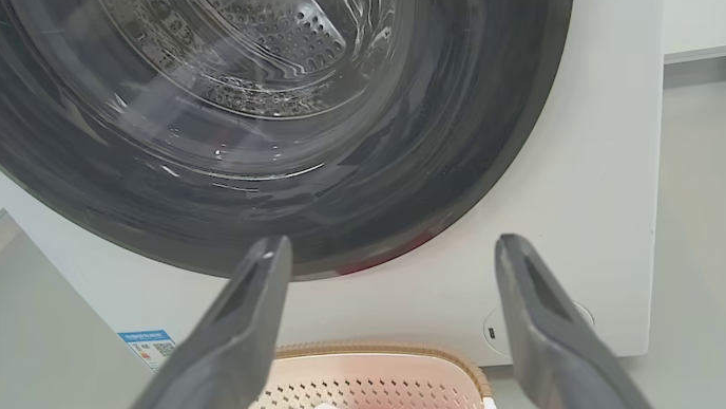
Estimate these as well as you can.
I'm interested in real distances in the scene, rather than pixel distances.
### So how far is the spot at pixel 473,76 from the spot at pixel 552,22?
64 millimetres

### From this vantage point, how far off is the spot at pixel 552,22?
331 millimetres

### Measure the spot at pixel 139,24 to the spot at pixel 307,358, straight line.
335 millimetres

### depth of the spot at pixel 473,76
369 millimetres

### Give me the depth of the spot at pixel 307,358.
510 millimetres

